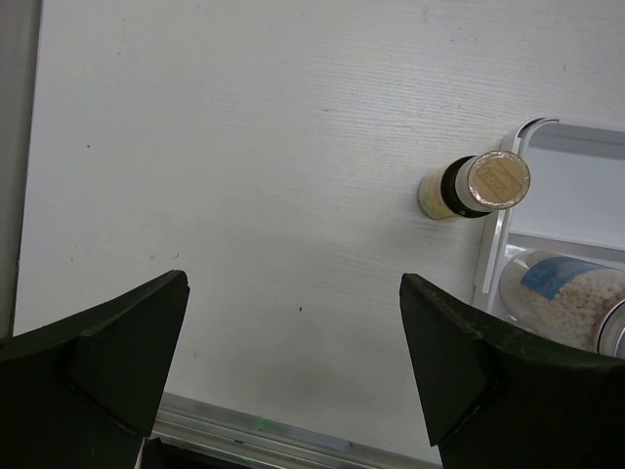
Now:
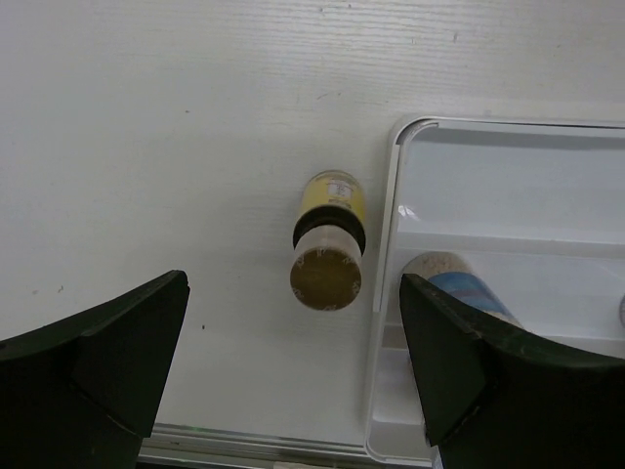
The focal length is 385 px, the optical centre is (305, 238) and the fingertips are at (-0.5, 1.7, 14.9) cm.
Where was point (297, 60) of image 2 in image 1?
[425, 76]
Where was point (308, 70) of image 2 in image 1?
[433, 85]
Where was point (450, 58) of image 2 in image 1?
[560, 84]
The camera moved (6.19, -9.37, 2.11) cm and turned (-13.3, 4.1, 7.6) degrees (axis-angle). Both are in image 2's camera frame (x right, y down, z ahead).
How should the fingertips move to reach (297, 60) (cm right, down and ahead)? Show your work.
In image 1: (425, 76)
Lens distortion: small
Without the rotation = (425, 76) rotated by (13.3, -4.1, -7.6) degrees = (379, -54)
Disparity in y = -54 - 60 = -114 px
Pixels from centre = -54 - 238 = -292 px
Depth = (focal length * move down - pixels from centre * move ahead) / disparity = (385 * (-9.37) - (-292) * 2.11) / (-114) = (-3607.45 - (-616.12)) / (-114) = -2991.33 / (-114) = 26.2 cm
Right of the camera = (x - centre x) * depth / focal length = (297 - 305) * 26.2 / 385 = -0.5 cm
Down from the camera = (y - centre y) * depth / focal length = (60 - 238) * 26.2 / 385 = -12.1 cm
Offset = (right, down, depth) - fingertips = (-0.5, -12.1, 26.2) - (-0.5, 1.7, 14.9) = (0.0, -13.8, 11.3) cm
Is that point where the fingertips would close? no
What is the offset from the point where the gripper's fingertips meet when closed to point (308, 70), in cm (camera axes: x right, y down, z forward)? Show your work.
In image 1: (433, 85)
Lens distortion: small
Without the rotation = (433, 85) rotated by (13.3, -4.1, -7.6) degrees = (388, -43)
Disparity in y = -43 - 70 = -113 px
Pixels from centre = -43 - 238 = -281 px
Depth = (focal length * move down - pixels from centre * move ahead) / disparity = (385 * (-9.37) - (-281) * 2.11) / (-113) = (-3607.45 - (-592.91)) / (-113) = -3014.54 / (-113) = 26.7 cm
Right of the camera = (x - centre x) * depth / focal length = (308 - 305) * 26.7 / 385 = 0.2 cm
Down from the camera = (y - centre y) * depth / focal length = (70 - 238) * 26.7 / 385 = -11.7 cm
Offset = (right, down, depth) - fingertips = (0.2, -11.7, 26.7) - (-0.5, 1.7, 14.9) = (0.7, -13.4, 11.8) cm
Is that point where the fingertips would close? no
